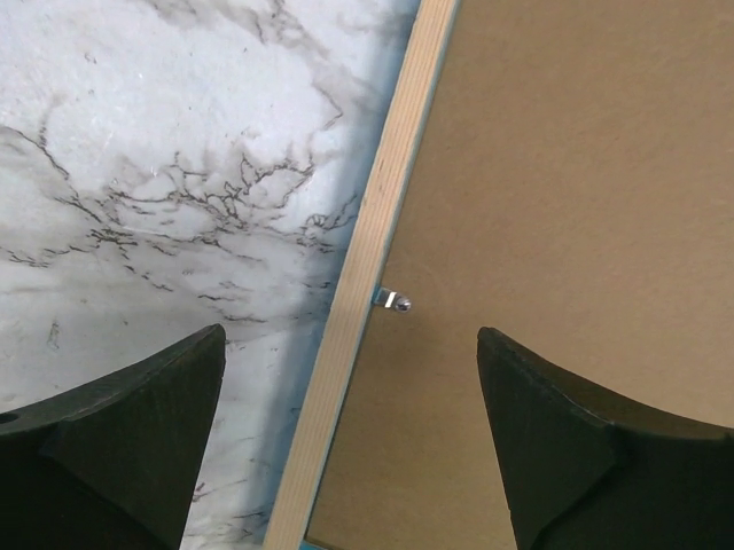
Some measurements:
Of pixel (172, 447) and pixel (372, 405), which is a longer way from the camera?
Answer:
Between pixel (172, 447) and pixel (372, 405), the more distant from the lens is pixel (372, 405).
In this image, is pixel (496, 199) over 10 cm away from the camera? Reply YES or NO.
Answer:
YES
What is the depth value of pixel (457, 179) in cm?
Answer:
From the lens, pixel (457, 179) is about 20 cm away.
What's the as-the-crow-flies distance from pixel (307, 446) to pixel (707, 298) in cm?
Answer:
The Euclidean distance from pixel (307, 446) to pixel (707, 298) measures 18 cm.
